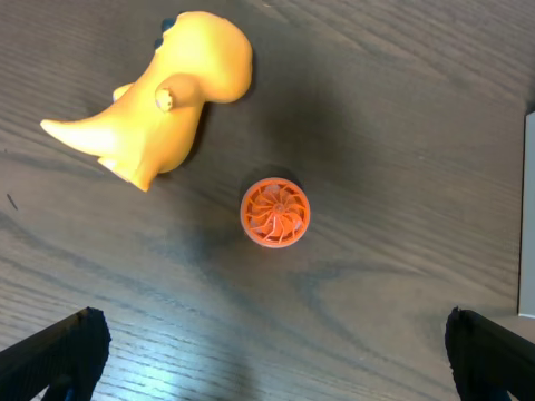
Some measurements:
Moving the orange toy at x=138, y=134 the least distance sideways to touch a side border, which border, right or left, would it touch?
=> left
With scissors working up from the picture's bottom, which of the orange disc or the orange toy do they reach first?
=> the orange disc
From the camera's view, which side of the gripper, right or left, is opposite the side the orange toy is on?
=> right
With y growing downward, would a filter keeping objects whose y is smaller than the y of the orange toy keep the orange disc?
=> no
